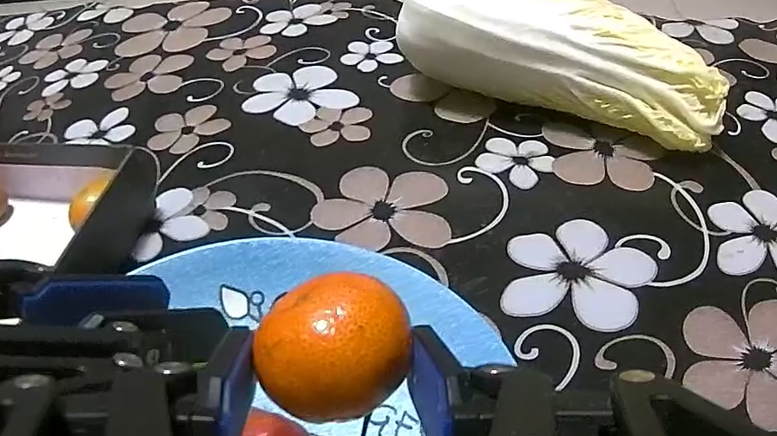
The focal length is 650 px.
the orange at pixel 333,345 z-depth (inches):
4.9
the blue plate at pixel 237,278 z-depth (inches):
11.0
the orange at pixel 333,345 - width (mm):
34
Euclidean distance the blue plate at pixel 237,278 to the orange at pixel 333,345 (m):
0.160
